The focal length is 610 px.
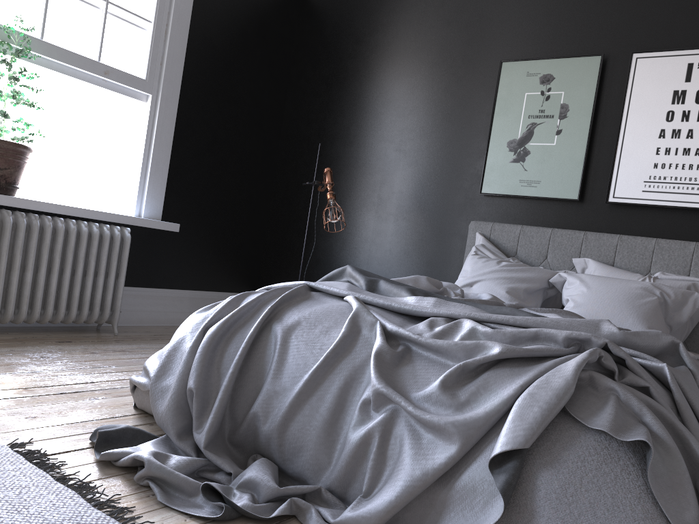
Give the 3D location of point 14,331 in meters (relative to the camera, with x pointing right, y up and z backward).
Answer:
(-2.30, -0.39, -4.16)

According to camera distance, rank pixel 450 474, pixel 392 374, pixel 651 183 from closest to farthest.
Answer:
pixel 450 474
pixel 392 374
pixel 651 183

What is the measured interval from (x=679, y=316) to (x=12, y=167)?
423 cm

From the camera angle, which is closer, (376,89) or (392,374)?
(392,374)

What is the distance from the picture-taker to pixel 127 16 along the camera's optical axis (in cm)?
463

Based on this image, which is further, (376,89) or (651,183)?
(376,89)

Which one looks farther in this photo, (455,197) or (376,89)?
(376,89)

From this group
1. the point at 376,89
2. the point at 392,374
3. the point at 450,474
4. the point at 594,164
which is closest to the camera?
the point at 450,474

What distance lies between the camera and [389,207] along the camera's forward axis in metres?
5.41

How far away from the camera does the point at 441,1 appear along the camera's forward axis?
524 centimetres

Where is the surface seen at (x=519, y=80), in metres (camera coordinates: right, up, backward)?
(1.33, 1.51, -4.73)

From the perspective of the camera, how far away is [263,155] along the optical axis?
20.0 feet

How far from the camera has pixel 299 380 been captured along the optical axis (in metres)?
2.22

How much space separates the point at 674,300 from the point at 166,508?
9.98 ft

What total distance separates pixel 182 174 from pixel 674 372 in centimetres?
439

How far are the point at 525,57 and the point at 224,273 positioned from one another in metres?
3.31

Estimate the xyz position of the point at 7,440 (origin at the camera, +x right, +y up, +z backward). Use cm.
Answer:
(-126, -61, -223)

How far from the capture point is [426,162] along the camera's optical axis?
17.1ft

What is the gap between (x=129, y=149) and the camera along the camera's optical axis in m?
5.15

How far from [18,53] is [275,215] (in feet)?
9.38

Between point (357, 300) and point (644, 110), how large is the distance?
2.98 meters

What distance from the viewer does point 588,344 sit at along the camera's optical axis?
1963mm

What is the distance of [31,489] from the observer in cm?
186
